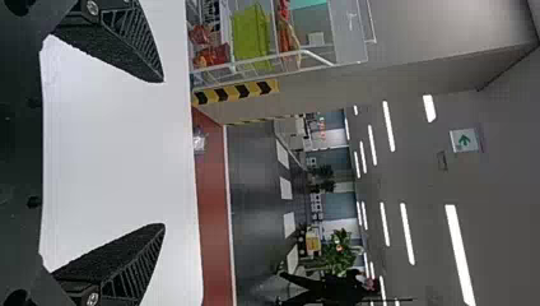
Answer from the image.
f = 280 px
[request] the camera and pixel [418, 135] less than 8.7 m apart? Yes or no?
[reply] Yes
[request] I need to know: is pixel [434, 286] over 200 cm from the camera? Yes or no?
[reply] Yes
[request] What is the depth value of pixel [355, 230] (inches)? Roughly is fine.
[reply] Approx. 348 in
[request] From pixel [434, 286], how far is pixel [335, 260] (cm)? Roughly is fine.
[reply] Approx. 414 cm
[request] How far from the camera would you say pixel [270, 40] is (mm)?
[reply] Approx. 1696 mm
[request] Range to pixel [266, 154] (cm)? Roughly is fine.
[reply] Approx. 586 cm
